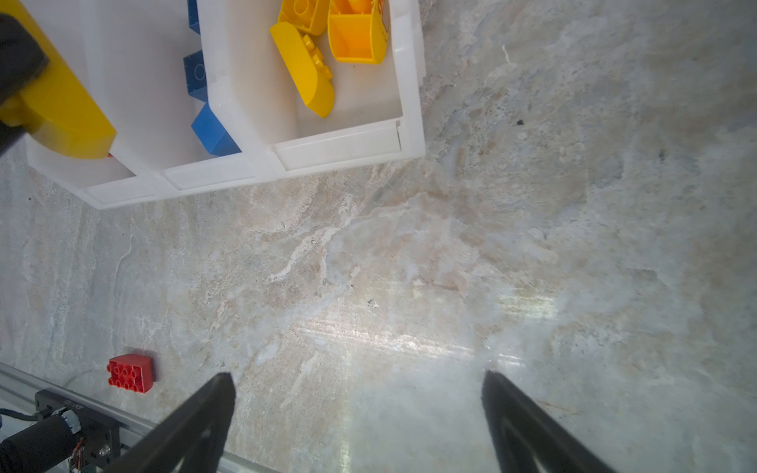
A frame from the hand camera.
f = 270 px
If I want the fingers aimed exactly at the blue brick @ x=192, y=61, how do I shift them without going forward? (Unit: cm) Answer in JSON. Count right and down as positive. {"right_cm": -14.8, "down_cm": -11.2}
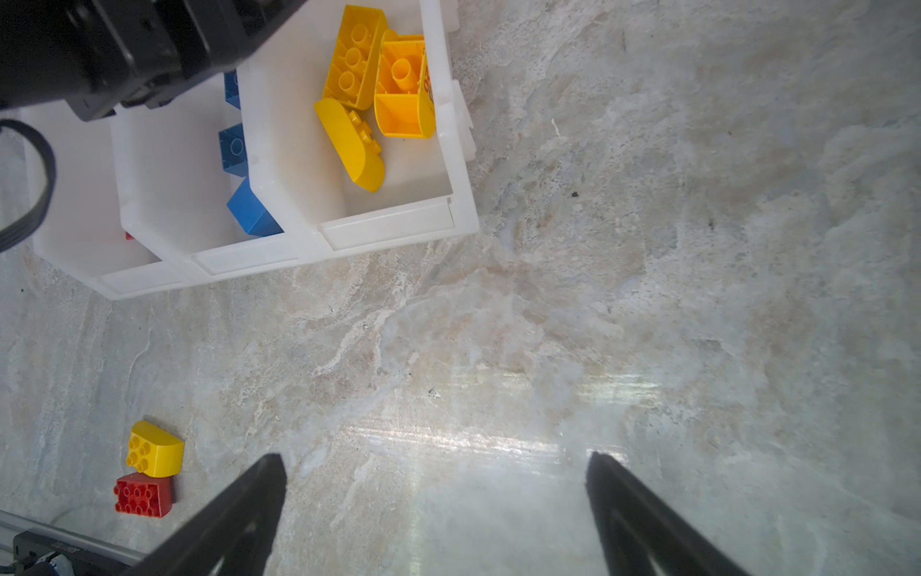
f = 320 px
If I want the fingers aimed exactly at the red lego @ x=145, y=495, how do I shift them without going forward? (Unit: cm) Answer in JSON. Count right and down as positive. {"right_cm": -28.6, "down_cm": 22.9}
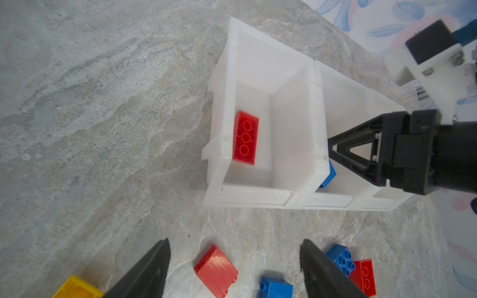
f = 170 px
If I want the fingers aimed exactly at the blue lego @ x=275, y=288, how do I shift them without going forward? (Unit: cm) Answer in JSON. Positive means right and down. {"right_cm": 5.1, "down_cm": 14.3}
